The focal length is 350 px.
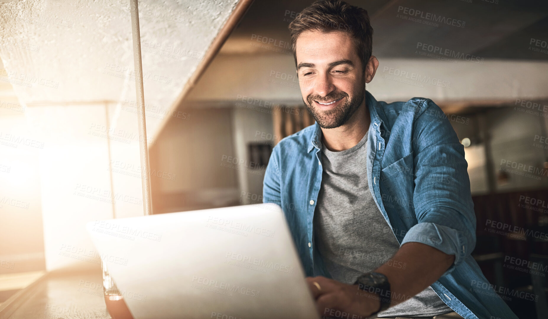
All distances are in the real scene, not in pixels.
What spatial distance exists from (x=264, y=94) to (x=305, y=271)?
3689 millimetres

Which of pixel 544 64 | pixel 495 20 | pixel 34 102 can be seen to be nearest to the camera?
pixel 34 102

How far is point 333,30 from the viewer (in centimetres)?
147

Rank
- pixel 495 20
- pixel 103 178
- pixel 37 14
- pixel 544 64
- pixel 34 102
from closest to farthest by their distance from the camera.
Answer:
pixel 37 14
pixel 103 178
pixel 34 102
pixel 495 20
pixel 544 64

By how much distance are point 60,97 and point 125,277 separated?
2.32 m

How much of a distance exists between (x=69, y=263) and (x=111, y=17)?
1609 millimetres

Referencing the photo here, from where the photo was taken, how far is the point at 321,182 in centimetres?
149

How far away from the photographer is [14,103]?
85.5 inches

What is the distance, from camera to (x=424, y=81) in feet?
15.8

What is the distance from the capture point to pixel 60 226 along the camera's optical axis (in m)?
2.24

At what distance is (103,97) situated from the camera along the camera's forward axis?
2.74m

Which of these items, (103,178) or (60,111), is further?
(60,111)

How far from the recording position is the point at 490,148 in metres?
5.41

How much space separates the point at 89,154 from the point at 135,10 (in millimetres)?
1008

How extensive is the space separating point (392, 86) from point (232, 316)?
4518 mm

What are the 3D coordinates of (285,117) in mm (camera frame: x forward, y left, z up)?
(4988, -165, 587)

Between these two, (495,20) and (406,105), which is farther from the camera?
(495,20)

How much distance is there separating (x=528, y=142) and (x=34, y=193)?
604cm

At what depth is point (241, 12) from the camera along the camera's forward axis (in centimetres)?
153

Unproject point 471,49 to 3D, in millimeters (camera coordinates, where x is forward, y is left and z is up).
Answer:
(4484, -2507, 1391)

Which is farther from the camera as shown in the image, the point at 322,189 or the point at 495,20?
the point at 495,20

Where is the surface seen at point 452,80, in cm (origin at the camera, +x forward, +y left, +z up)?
(483, -244, 108)

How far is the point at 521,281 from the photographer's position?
3234 mm
